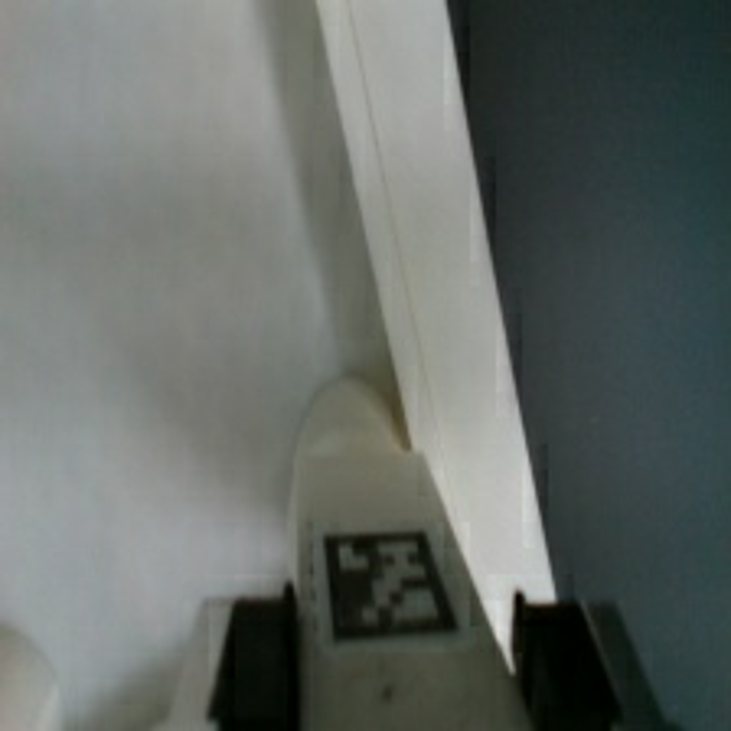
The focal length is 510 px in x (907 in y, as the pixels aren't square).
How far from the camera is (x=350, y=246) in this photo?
0.14m

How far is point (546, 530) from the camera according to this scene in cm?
16.2

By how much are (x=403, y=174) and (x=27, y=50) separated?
99 millimetres

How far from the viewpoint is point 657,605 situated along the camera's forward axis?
6.59 inches

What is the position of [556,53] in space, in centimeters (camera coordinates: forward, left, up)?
(14.4, -5.2, 4.8)

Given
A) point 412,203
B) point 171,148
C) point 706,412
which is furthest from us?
point 706,412

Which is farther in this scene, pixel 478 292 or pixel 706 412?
pixel 706 412

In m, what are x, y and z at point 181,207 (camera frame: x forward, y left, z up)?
(0.140, 0.051, 0.023)

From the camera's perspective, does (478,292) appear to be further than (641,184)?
No

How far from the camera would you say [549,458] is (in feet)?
0.52

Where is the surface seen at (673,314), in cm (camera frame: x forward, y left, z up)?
(15.6, -9.1, 0.8)

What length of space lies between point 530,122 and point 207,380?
0.328 ft

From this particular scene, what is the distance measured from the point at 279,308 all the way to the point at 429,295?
0.05m

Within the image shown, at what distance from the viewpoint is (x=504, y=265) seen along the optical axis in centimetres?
15.1

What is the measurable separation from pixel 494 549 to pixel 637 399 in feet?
0.20

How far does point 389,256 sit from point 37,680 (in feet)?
0.41

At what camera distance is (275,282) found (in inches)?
5.65

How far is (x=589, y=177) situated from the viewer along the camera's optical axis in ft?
0.49

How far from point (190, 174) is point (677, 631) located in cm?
17.0

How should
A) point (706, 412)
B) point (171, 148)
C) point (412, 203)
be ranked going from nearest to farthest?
point (412, 203), point (171, 148), point (706, 412)

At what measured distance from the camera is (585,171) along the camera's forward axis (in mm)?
148

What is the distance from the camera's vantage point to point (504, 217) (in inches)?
5.85
